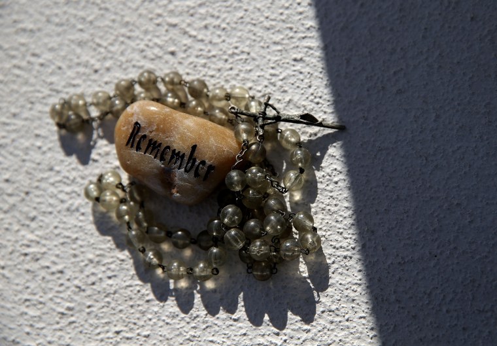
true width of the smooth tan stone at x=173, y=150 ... 3.2 centimetres
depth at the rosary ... 28.3 centimetres
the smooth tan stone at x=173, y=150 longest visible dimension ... 4.7 centimetres
